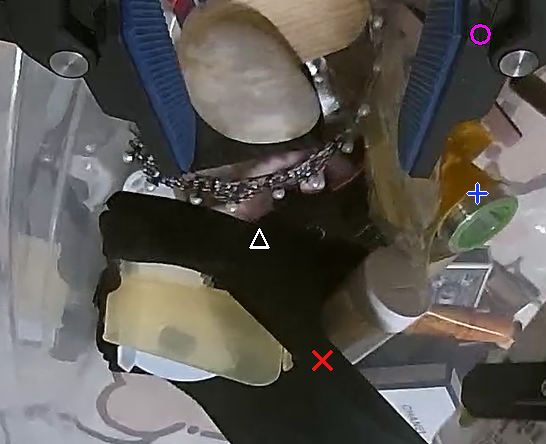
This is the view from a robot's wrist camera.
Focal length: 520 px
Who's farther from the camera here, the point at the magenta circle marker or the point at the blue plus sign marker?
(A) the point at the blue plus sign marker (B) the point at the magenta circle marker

(A)

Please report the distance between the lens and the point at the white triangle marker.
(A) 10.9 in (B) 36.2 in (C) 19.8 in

(A)

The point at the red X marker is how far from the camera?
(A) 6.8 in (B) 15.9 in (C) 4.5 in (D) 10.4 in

(D)

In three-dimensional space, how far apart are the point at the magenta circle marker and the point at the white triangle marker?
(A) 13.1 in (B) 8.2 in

(B)

